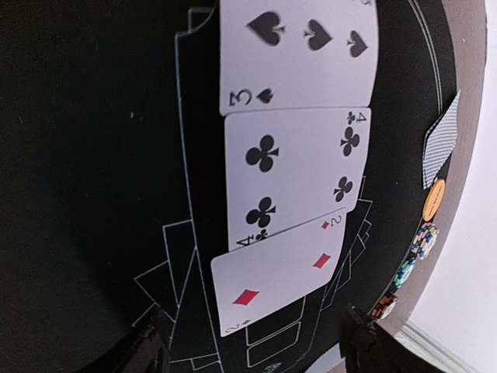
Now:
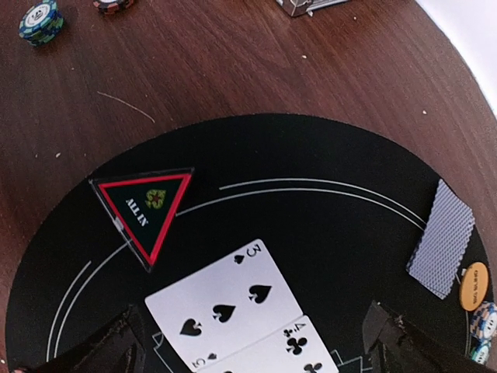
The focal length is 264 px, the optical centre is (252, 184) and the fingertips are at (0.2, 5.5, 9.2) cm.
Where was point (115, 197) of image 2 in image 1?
out of view
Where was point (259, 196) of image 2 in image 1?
out of view
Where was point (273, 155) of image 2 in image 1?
out of view
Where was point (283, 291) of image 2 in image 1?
[371, 63]
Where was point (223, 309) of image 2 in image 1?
[318, 32]
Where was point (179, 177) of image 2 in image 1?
out of view
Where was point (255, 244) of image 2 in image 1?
out of view
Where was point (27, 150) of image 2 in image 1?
out of view
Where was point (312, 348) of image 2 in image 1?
[357, 156]
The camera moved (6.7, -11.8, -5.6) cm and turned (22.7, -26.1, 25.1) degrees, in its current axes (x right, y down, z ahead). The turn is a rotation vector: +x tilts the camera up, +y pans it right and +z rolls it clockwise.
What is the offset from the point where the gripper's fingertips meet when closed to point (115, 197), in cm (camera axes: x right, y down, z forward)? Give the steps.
In image 1: out of view, so can't triangulate
Depth ≈ 15.0 cm
Right of the camera ≈ -8.6 cm
Down from the camera ≈ 0.8 cm
Offset = (right, down, depth) - fingertips = (-8.6, 0.8, 15.0) - (0.2, 5.5, 9.2) = (-8.8, -4.7, 5.8) cm
Is that point where the fingertips would close? no
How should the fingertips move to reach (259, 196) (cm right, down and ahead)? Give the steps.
In image 1: out of view, so can't triangulate
Depth ≈ 16.6 cm
Right of the camera = (x - centre x) × depth / focal length = (259 - 252) × 16.6 / 264 = 0.4 cm
Down from the camera = (y - centre y) × depth / focal length = (196 - 184) × 16.6 / 264 = 0.8 cm
Offset = (right, down, depth) - fingertips = (0.4, 0.8, 16.6) - (0.2, 5.5, 9.2) = (0.2, -4.7, 7.4) cm
Is that point where the fingertips would close? no
